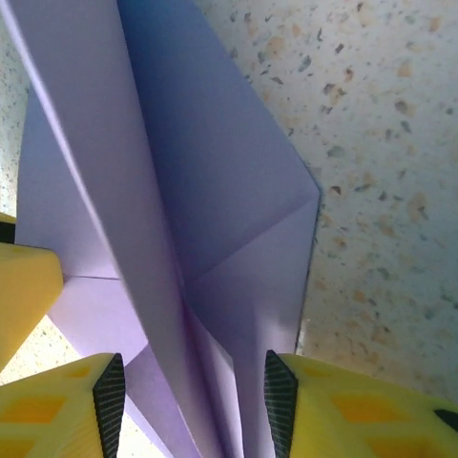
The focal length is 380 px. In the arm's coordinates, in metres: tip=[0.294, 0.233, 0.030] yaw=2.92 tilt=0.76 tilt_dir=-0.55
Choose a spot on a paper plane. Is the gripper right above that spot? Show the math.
Paper plane: at (169, 192)
Going straight down, the gripper lands at: (246, 337)
Gap right in the picture ≈ -0.028 m
Gap up in the picture ≈ 0.041 m
Picture right, in the arm's axes = (cos(yaw), sin(yaw)) = (cos(2.92), sin(2.92)) = (-0.976, 0.220)
Picture up, in the arm's axes = (-sin(yaw), cos(yaw)) = (-0.220, -0.976)
Move = gap right * picture right + gap up * picture up = -0.028 * (-0.976, 0.220) + 0.041 * (-0.220, -0.976) = (0.018, -0.046) m
Target = tip + move = (0.294, 0.233) + (0.018, -0.046) = (0.312, 0.187) m
Distance to move = sqrt(0.018^2 + (-0.046)^2) = 0.049 m
Lined up (within 0.02 m)? 0.049 >= 0.02, so no
